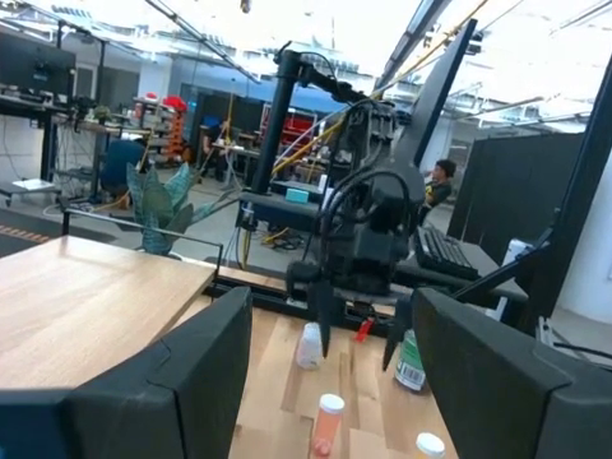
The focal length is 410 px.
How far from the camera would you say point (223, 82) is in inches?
185.23

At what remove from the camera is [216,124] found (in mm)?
4600

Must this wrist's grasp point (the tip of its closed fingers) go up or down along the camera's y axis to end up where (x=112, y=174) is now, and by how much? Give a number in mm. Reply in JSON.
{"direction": "up", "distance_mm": 521}

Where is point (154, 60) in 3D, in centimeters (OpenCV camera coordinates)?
(-170.2, -190.3, 460.7)

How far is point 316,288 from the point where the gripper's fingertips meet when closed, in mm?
357

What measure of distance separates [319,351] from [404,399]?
13.7cm

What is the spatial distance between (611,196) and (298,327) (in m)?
3.567

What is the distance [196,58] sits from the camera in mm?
4624

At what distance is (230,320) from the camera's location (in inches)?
3.34

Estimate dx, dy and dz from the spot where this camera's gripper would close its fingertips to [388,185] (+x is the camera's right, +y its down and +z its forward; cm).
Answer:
(7.7, -6.5, 31.9)

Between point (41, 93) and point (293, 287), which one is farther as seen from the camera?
point (41, 93)

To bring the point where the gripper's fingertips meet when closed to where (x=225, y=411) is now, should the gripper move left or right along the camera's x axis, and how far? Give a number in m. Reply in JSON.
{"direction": "left", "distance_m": 0.024}

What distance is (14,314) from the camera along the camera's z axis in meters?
0.489

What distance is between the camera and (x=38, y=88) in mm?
3466

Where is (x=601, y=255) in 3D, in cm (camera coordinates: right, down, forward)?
(239.3, 21.2, 337.1)

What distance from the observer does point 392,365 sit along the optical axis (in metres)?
0.667

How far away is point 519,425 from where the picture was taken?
0.064 metres

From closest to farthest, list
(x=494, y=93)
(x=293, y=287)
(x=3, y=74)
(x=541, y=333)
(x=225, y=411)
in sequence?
(x=225, y=411) → (x=293, y=287) → (x=541, y=333) → (x=3, y=74) → (x=494, y=93)

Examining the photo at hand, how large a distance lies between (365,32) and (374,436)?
4.478 m

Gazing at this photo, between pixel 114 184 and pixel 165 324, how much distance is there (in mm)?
3574

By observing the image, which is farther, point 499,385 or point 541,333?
point 541,333

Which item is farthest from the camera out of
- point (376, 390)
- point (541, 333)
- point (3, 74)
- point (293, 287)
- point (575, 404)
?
point (3, 74)

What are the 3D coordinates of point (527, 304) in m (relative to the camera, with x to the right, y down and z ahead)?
(0.390, 0.132, 0.732)

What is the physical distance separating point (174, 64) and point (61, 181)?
6.163 feet

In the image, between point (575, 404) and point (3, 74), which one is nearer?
point (575, 404)

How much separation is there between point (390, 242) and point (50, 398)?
1.370ft

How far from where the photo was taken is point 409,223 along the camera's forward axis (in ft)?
1.444
